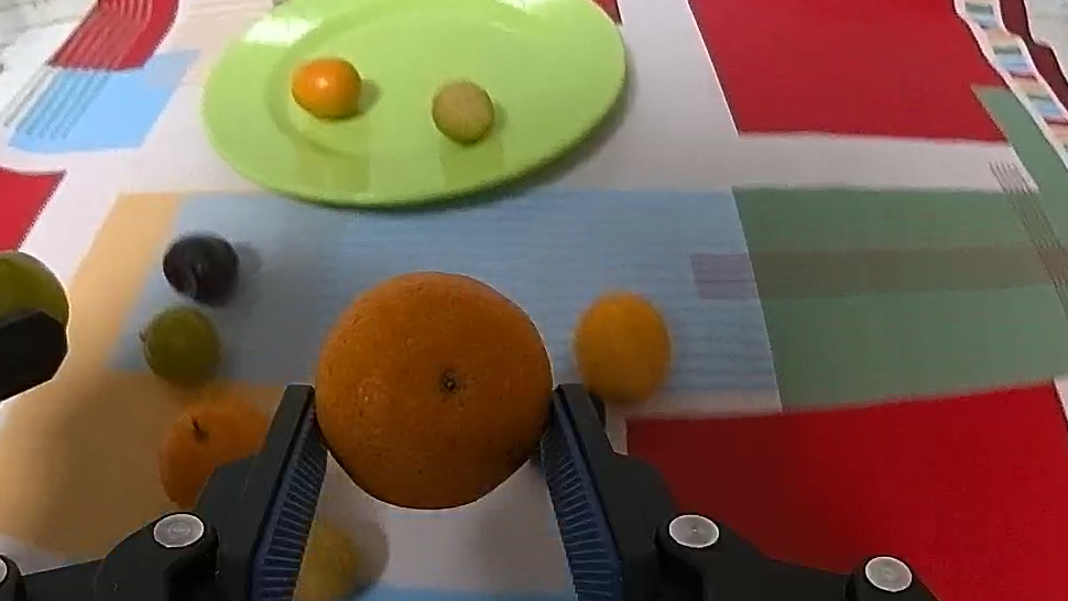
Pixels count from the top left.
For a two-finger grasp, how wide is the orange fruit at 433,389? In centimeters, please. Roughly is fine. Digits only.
4
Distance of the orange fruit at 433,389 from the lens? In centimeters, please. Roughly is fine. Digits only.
10
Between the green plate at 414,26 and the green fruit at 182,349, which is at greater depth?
green plate
